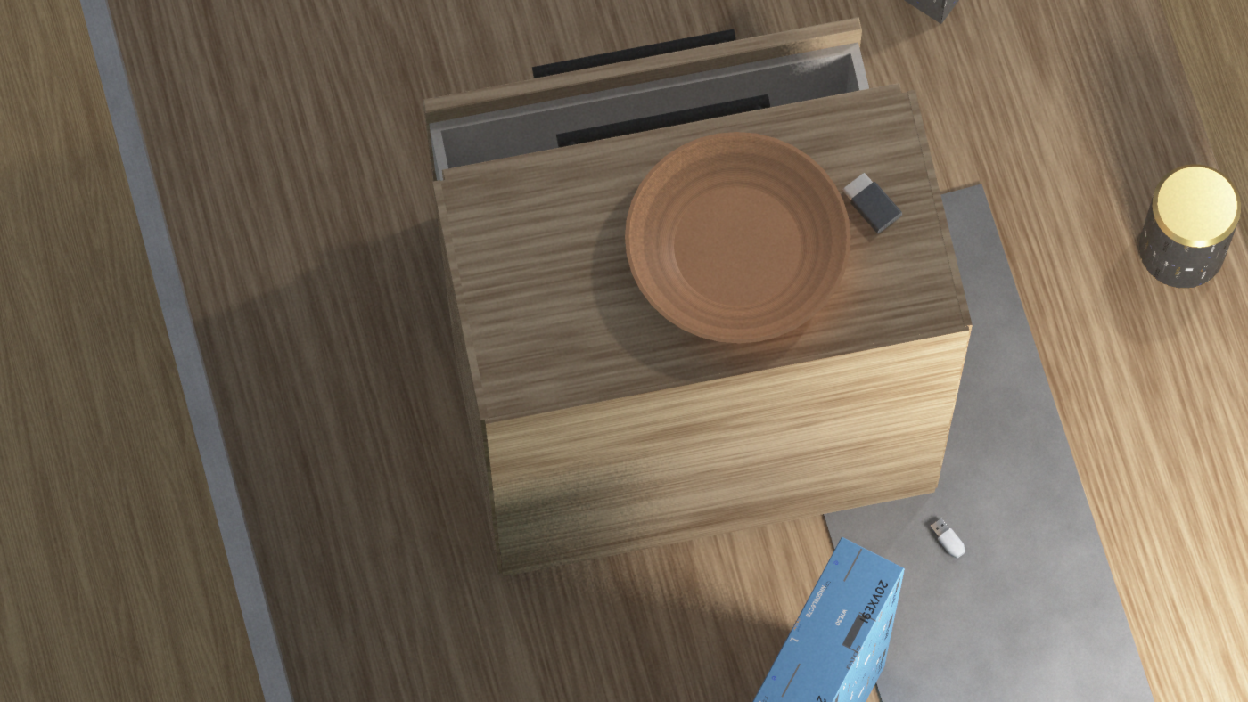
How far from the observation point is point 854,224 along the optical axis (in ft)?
10.680

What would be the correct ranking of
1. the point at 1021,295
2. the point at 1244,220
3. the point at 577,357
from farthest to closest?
1. the point at 1244,220
2. the point at 1021,295
3. the point at 577,357

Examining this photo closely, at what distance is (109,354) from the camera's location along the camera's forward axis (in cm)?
442.2

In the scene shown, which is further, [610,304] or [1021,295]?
[1021,295]

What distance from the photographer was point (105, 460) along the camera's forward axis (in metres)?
4.385

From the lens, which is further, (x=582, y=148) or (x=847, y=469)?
(x=847, y=469)

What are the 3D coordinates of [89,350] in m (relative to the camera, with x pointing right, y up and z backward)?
(-0.549, 0.000, -4.423)

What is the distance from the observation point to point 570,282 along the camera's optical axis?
3.241m

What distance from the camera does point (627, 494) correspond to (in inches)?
135.71

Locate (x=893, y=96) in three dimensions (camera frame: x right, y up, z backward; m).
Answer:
(0.206, 0.194, -3.289)

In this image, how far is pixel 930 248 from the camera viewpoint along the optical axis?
3.249 m

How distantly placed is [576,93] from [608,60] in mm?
64

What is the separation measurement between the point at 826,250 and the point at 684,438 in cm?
20.7

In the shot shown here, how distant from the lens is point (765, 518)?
3.591 meters

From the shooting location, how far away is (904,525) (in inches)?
142.08

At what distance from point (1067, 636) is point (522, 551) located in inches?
18.06

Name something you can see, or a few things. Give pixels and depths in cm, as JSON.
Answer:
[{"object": "plate", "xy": [737, 237], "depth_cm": 324.8}, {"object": "plug", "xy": [948, 538], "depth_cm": 359.4}]

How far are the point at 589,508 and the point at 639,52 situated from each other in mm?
378
